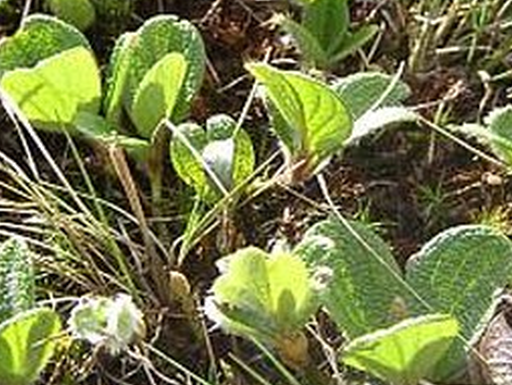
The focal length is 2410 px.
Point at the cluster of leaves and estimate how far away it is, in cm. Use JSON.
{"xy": [369, 298], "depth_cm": 51.9}
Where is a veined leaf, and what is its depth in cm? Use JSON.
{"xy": [462, 276], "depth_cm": 52.1}
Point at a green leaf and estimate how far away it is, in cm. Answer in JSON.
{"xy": [355, 274], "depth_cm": 51.9}
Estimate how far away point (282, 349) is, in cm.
52.1
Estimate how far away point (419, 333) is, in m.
0.489
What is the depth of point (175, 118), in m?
0.564
